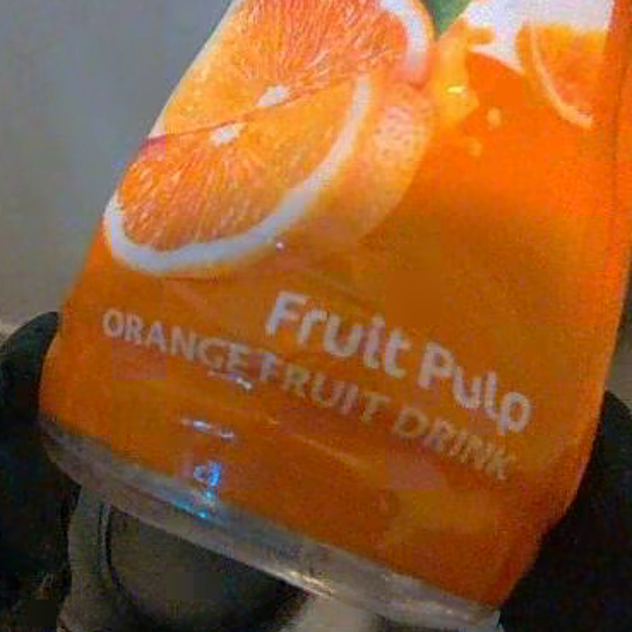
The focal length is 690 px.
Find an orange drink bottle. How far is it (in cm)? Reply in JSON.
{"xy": [329, 362], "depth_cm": 6.0}
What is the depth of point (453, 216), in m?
0.063
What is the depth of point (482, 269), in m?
0.063
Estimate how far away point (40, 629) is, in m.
0.071
